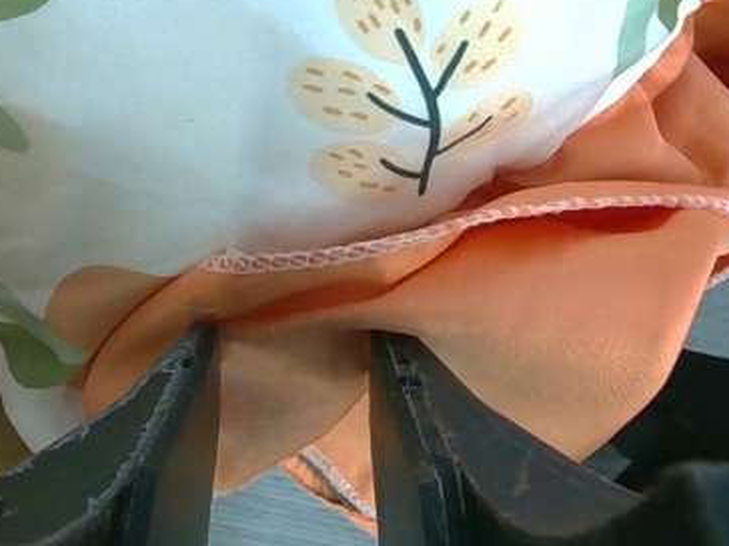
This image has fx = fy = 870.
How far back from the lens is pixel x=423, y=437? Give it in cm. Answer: About 9.8 centimetres.
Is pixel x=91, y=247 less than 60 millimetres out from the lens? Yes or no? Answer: no
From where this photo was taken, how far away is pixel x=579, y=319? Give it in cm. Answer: Maybe 14.5 centimetres.
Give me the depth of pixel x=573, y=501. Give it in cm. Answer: It's roughly 7.7 centimetres from the lens.
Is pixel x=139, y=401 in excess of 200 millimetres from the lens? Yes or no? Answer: no
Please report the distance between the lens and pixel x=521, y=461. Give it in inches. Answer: Roughly 3.5 inches.
